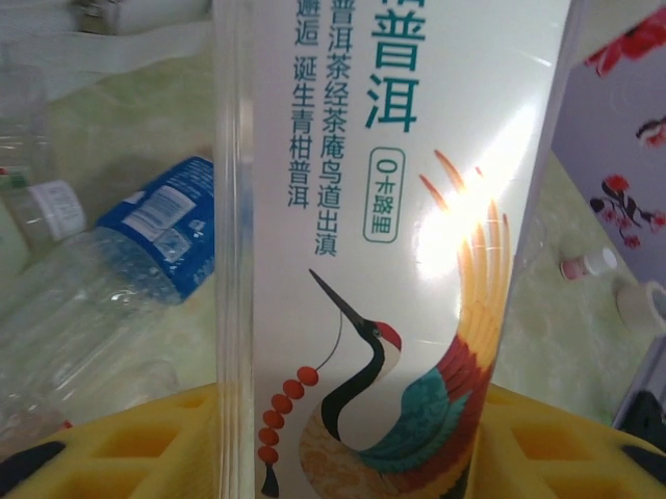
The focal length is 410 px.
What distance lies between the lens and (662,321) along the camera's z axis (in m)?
0.491

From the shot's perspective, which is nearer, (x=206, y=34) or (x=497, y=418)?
(x=497, y=418)

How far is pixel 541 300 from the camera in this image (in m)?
0.447

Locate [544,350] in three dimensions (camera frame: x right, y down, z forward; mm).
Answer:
(219, 105, 419)

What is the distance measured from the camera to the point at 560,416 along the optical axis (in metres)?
0.070

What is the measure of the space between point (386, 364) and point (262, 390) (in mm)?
20

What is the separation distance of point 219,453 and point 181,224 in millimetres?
163

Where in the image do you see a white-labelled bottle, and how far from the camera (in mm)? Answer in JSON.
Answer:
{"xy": [42, 216], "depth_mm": 202}

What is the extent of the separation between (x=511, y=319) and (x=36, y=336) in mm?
393

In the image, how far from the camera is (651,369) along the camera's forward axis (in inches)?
20.00

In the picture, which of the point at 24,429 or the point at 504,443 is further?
the point at 24,429

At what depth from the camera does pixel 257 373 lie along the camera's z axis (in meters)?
0.065

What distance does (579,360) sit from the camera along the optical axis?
0.442 metres

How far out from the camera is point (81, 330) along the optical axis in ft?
0.752

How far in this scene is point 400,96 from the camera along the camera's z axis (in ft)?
0.178

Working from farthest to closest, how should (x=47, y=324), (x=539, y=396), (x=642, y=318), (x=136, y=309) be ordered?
(x=642, y=318)
(x=539, y=396)
(x=136, y=309)
(x=47, y=324)

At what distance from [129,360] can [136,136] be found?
6.10 inches

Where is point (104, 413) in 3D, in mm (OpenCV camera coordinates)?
(-124, 89, 221)
